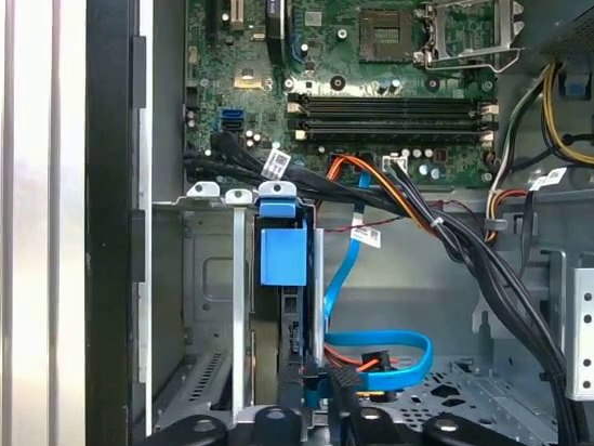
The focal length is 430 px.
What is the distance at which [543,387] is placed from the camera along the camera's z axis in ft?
0.931

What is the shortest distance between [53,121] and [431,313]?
1.171ft

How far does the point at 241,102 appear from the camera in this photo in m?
0.338

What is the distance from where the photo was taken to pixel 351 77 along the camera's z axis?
0.340m

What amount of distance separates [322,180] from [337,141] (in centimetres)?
7.4

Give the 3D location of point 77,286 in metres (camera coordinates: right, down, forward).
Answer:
(-0.185, 0.053, 0.355)

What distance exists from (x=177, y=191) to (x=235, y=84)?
97mm

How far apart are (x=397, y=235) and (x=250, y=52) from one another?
0.191 m

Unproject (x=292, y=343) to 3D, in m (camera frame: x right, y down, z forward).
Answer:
(-0.002, 0.058, 0.204)

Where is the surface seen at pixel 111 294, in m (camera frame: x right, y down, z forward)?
(-0.079, 0.031, 0.181)

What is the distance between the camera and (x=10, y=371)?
353 millimetres

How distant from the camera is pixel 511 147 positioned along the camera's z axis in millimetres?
340

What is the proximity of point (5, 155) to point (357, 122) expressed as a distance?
0.968 feet

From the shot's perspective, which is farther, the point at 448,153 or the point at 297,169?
the point at 448,153

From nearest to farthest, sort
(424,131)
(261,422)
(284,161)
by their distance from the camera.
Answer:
1. (261,422)
2. (284,161)
3. (424,131)

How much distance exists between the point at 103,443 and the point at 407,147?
0.277 meters

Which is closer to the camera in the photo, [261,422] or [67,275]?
[261,422]

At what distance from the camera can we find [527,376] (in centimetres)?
30.3

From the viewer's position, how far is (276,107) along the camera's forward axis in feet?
1.112

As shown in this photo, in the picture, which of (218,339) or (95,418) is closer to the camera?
(95,418)

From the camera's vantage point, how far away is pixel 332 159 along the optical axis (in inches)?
12.63

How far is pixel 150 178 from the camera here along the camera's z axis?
0.188 m

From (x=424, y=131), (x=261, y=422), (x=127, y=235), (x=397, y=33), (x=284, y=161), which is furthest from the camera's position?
(x=397, y=33)
